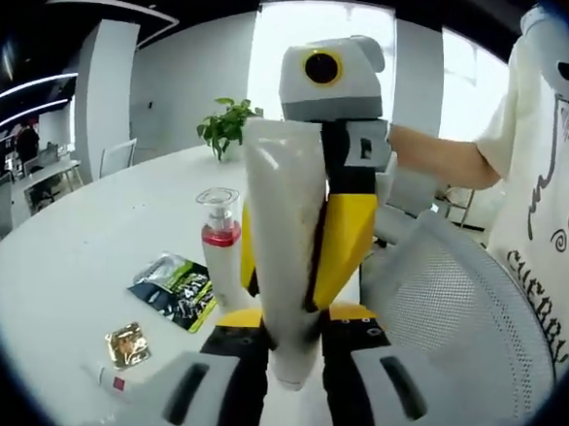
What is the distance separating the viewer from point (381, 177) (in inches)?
3.67

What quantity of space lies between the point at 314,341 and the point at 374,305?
21.4 centimetres

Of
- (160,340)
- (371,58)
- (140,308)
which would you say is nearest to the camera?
(371,58)

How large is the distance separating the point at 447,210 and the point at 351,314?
259.1 centimetres

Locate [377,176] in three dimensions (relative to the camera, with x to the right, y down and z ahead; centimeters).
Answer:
(4.6, -1.8, 9.4)

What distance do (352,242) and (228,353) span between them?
6.2cm

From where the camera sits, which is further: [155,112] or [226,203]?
[155,112]

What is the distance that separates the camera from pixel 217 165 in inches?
37.14

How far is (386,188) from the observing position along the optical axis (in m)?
0.097

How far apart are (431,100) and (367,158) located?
2.574 meters

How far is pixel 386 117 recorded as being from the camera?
6.458 feet

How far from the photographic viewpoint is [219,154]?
966mm

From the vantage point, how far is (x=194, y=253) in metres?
0.358

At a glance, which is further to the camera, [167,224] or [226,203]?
[167,224]

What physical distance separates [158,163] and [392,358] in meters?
1.243

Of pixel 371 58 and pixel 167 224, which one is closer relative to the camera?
pixel 371 58

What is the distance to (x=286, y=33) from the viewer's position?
1.813 meters

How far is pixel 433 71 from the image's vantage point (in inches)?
57.24

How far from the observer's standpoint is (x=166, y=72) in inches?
87.54

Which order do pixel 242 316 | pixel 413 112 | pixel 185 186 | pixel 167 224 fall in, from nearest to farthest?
pixel 242 316 → pixel 167 224 → pixel 185 186 → pixel 413 112

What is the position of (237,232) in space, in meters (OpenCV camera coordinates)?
(-0.050, 0.020, 0.211)

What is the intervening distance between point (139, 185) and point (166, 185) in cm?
13.4

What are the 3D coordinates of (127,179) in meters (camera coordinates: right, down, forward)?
(-0.721, -0.149, 0.726)
